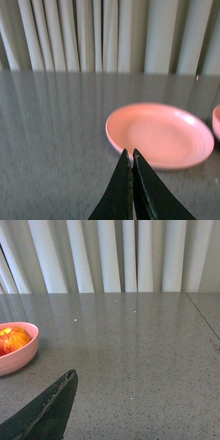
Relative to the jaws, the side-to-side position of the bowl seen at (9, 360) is 8 inches left.
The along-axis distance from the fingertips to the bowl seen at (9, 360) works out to 6 inches.
